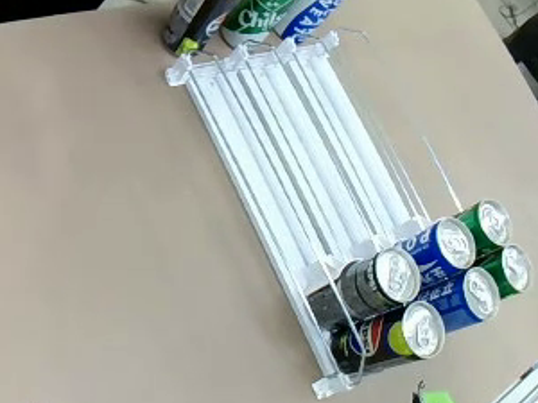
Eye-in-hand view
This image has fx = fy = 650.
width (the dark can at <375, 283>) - 2.1 inches
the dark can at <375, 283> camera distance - 21.6 inches
